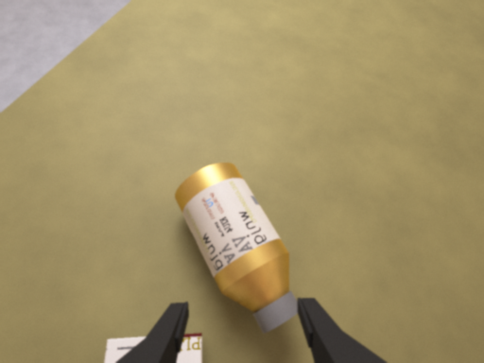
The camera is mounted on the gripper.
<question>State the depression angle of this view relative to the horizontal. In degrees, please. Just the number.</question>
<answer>60</answer>
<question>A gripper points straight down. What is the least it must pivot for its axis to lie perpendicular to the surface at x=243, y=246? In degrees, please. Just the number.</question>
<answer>12</answer>
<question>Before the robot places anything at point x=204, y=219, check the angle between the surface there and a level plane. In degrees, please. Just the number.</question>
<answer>44</answer>
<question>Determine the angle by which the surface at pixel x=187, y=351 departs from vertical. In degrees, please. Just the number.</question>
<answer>90</answer>
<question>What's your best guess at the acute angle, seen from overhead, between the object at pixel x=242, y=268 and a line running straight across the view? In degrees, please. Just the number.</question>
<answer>61</answer>
